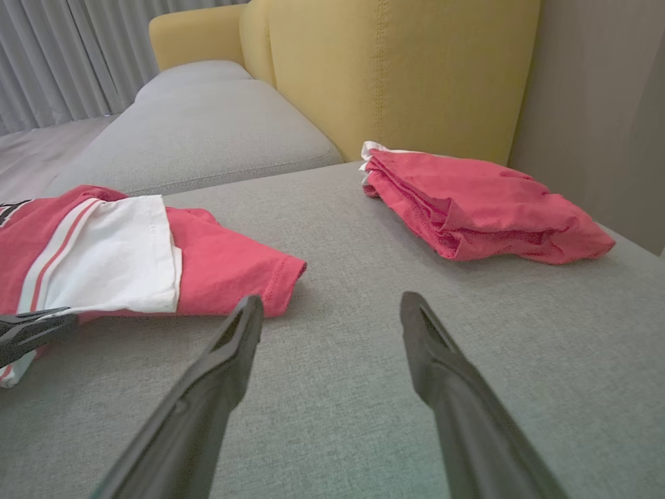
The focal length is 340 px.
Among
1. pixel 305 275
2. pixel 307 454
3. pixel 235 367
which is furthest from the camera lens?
pixel 305 275

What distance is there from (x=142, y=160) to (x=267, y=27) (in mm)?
1111

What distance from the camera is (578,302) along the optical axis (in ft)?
0.72

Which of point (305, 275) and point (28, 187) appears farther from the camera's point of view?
point (28, 187)

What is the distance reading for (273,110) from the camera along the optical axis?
854 millimetres

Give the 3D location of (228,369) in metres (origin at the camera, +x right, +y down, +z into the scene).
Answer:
(-0.024, 0.028, 0.077)

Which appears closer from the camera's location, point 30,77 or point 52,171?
point 52,171

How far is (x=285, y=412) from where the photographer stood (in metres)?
0.16

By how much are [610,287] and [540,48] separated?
53.2 centimetres

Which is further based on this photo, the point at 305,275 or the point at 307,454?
the point at 305,275

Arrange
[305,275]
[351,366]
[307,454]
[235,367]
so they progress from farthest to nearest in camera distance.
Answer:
[305,275]
[351,366]
[307,454]
[235,367]

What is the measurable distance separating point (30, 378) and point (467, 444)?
234 mm

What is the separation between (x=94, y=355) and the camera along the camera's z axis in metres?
0.19

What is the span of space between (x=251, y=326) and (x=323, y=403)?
9.6cm

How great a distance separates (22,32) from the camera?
103.92 inches

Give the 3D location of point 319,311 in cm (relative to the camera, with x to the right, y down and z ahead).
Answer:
(-0.8, 4.0, 21.7)

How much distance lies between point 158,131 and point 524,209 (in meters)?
0.73

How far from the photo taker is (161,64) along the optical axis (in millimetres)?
2397

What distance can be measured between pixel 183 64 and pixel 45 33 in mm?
1467

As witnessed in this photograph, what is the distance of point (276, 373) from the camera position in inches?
7.12

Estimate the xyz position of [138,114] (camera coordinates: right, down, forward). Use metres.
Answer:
(-0.522, -0.363, 0.928)

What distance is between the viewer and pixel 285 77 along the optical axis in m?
1.21

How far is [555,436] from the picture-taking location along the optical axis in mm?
154
